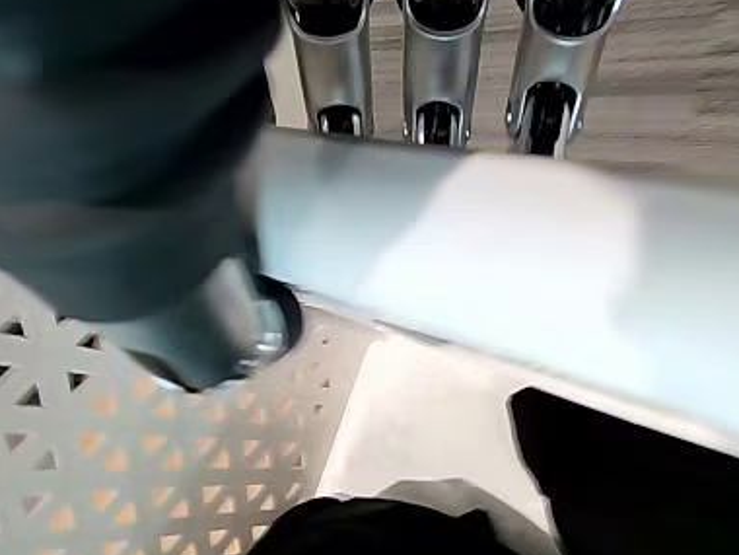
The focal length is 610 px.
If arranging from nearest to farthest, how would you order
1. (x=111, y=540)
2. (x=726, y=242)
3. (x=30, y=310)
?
(x=726, y=242) → (x=30, y=310) → (x=111, y=540)

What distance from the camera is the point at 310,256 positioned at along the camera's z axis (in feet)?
0.305

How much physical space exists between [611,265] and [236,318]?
54 millimetres

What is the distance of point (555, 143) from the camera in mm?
138

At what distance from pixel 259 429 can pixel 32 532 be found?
4.07 inches

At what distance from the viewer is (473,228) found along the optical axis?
82 millimetres

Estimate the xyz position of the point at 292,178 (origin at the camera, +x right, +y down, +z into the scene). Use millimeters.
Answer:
(-11, -15, 91)

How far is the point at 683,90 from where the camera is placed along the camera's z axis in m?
0.732

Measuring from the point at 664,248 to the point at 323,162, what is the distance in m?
0.048

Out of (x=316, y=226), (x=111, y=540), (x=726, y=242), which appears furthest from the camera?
(x=111, y=540)

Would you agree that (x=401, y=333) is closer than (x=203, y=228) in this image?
No

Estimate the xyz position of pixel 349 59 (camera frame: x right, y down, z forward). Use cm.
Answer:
(-0.4, -4.6, 12.8)

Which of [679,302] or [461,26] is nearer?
[679,302]

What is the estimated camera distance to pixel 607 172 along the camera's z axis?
0.079 metres

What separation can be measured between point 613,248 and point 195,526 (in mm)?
207

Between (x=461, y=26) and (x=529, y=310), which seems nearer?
(x=529, y=310)

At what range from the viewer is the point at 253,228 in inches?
3.73

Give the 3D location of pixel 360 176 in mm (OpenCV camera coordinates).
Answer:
(-1, -15, 88)

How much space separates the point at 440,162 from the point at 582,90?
0.055 m

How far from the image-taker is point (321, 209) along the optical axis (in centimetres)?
9.1

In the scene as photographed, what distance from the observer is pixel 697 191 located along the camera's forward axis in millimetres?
76

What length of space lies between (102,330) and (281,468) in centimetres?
20.9

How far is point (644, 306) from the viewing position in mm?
73
